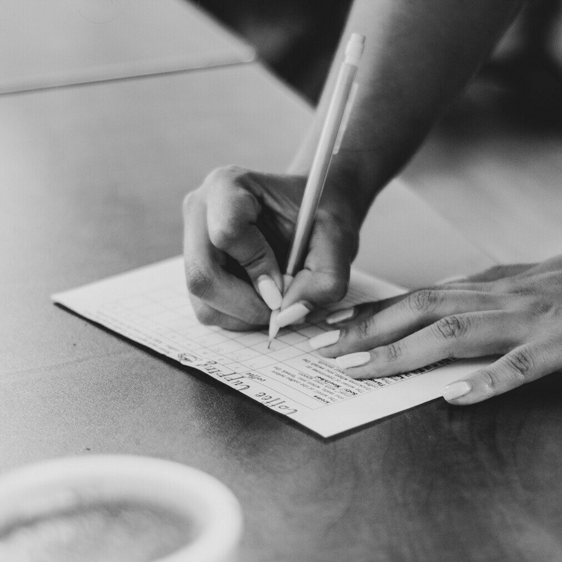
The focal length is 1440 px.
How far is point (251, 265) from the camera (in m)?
0.67
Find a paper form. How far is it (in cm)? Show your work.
Location: (250, 355)
Endpoints: (55, 295), (436, 397)
Size in pixels = sqrt((436 - 55)**2 + (397 - 295)**2) = 394 px
Physical size ~ 17.5 cm
Distance = focal length * physical size / size in pixels = 1440 * 17.5 / 394 = 64.0 cm
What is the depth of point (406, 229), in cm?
78.0
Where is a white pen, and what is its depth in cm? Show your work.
Location: (322, 165)
Endpoints: (271, 345), (357, 36)
Size in pixels = sqrt((357 - 271)**2 + (345 - 36)**2) = 321 px
Physical size ~ 14.6 cm
Distance = focal length * physical size / size in pixels = 1440 * 14.6 / 321 = 65.5 cm
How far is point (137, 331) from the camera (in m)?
0.66
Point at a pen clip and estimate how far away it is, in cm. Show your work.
Location: (345, 117)
Endpoints: (334, 154), (356, 82)
Size in pixels = sqrt((356 - 334)**2 + (154 - 82)**2) = 75 px
Physical size ~ 3.4 cm
Distance = focal length * physical size / size in pixels = 1440 * 3.4 / 75 = 65.3 cm
